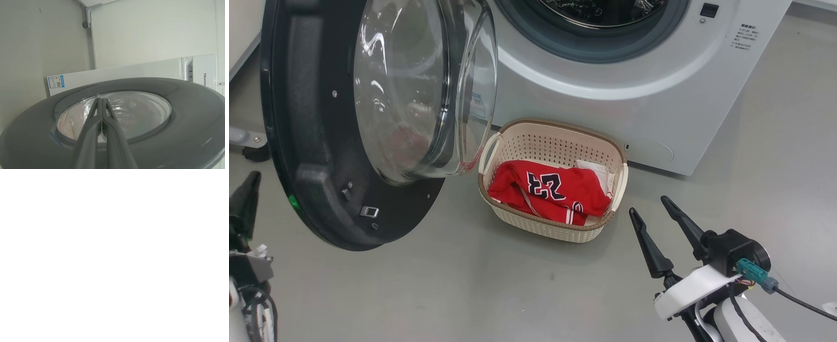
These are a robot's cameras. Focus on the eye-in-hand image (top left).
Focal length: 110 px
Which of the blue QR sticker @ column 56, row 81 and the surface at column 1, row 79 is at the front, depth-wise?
The surface at column 1, row 79.
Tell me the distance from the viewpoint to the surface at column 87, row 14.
43.1in.
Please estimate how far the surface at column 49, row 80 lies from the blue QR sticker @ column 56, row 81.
1.7in.
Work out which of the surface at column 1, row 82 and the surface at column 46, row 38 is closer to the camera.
The surface at column 1, row 82.
